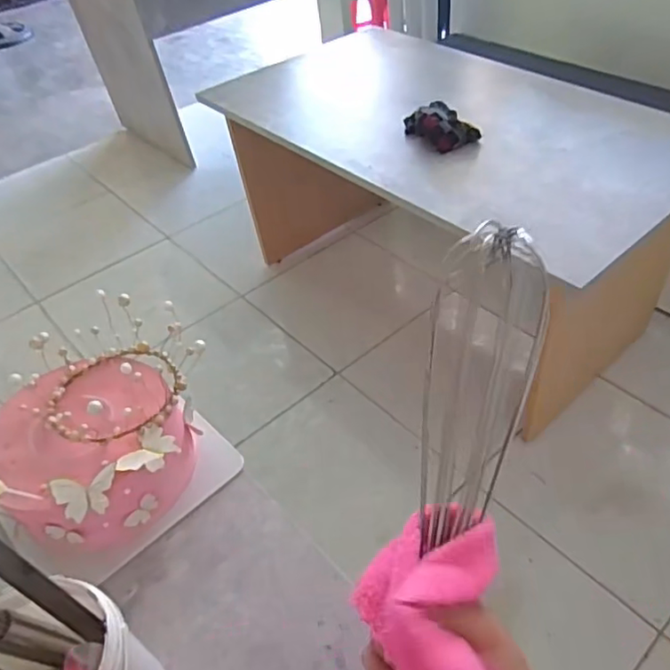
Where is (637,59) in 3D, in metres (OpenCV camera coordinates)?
(0.851, -0.771, 1.555)

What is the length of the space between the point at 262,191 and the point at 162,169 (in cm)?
97.7

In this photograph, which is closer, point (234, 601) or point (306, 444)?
point (234, 601)

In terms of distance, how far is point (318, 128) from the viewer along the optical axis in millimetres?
1151

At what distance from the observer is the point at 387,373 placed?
1.258 metres

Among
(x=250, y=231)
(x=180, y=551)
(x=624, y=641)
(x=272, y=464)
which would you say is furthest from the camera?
(x=250, y=231)

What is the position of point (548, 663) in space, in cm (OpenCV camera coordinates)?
(33.2, 51.3, 82.5)

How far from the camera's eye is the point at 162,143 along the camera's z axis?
2.199 meters

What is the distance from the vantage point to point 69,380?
0.605m

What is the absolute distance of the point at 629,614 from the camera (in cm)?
85.9

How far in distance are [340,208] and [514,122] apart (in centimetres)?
55.7

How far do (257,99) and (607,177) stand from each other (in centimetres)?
76.6

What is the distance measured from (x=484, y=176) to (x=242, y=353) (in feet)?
2.419

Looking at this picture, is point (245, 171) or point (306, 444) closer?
point (306, 444)

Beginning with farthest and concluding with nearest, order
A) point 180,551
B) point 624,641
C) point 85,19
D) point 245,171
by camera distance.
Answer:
point 85,19 → point 245,171 → point 624,641 → point 180,551

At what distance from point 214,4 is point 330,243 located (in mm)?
1118

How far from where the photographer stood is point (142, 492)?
0.536 metres

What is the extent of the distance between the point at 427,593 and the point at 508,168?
0.852 metres

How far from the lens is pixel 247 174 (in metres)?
1.437

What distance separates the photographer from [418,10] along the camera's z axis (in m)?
1.891

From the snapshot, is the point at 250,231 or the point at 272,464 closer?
the point at 272,464

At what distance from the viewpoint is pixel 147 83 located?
1.920 m

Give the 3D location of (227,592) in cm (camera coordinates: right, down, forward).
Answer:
(-9.6, 23.2, 51.0)
